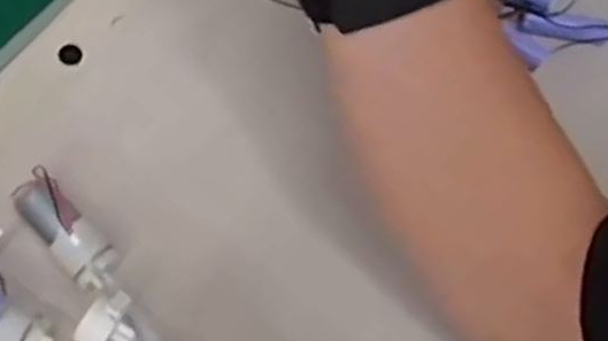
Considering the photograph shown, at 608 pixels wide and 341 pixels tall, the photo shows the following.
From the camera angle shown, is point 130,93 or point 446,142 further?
point 130,93

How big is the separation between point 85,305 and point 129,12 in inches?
6.74

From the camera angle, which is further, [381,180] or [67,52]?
[67,52]

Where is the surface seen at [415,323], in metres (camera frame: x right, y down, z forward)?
(0.055, 0.076, 0.460)

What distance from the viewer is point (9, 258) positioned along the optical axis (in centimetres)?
43.6

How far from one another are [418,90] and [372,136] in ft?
0.104

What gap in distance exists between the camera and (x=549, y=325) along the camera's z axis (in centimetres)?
41.8

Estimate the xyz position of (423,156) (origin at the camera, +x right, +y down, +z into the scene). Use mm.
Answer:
(54, -7, 412)

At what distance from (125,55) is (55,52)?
0.040 metres

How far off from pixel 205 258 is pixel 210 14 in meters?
0.144

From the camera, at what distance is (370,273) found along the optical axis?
0.466 meters

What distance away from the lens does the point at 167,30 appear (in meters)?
0.497

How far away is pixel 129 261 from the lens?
44.7 centimetres

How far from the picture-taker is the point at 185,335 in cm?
44.3

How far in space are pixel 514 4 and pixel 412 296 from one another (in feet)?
0.584

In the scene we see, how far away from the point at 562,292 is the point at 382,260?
9.2 centimetres

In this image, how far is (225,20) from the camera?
19.67 inches

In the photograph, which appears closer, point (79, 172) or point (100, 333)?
point (100, 333)

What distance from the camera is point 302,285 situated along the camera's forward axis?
457 millimetres

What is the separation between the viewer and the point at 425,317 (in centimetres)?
46.2

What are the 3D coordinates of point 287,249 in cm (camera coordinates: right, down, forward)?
(-0.9, 4.1, 46.1)
